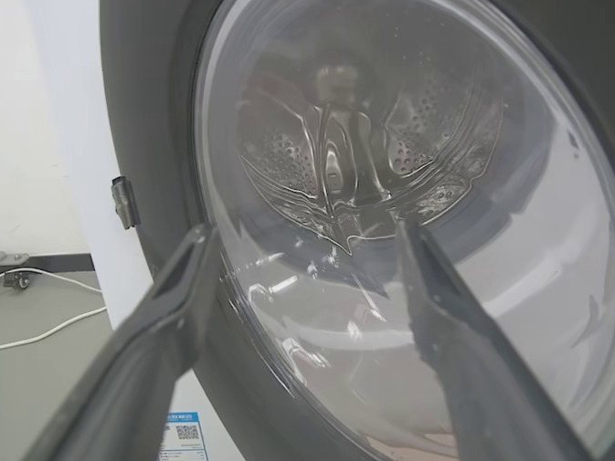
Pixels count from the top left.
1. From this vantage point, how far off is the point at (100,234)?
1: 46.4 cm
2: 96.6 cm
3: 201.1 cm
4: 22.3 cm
1
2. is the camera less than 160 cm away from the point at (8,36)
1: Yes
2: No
1
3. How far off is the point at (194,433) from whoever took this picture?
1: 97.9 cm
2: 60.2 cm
2
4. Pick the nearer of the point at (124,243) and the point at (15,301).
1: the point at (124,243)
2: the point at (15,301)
1
